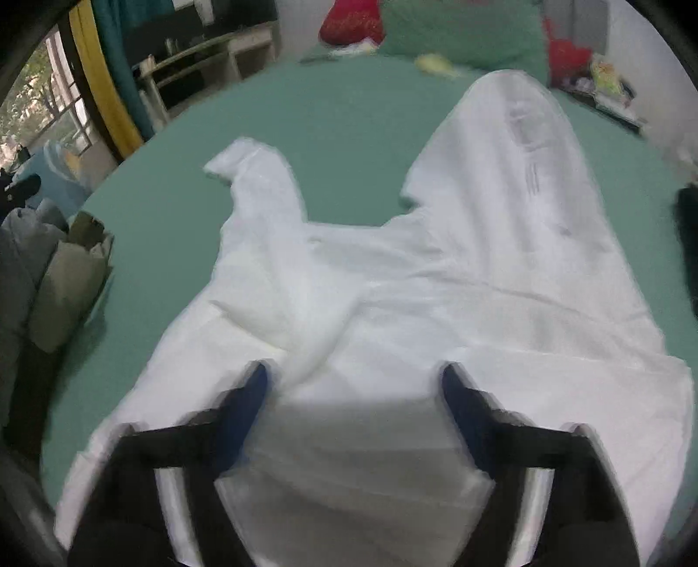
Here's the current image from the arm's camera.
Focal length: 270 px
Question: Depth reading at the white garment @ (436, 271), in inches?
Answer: 7.5 inches.

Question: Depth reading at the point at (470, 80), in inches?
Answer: 17.9 inches.

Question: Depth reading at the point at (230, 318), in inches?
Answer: 7.3 inches.

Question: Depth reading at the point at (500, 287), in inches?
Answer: 6.9 inches.

